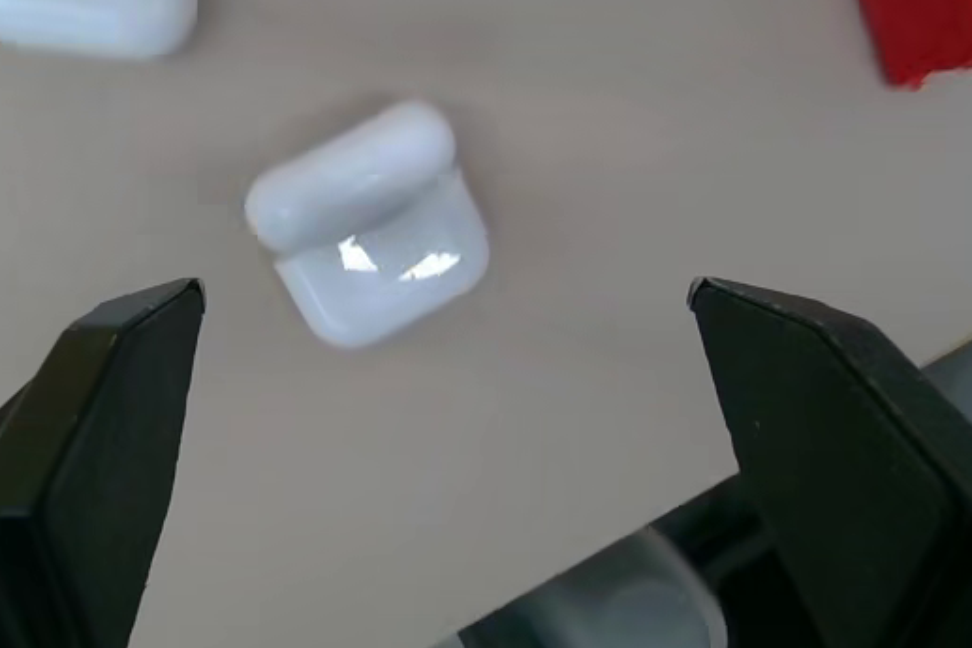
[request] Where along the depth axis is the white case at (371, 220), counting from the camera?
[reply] 17.2 centimeters or so.
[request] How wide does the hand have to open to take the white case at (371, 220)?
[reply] Close to 4.8 centimeters.
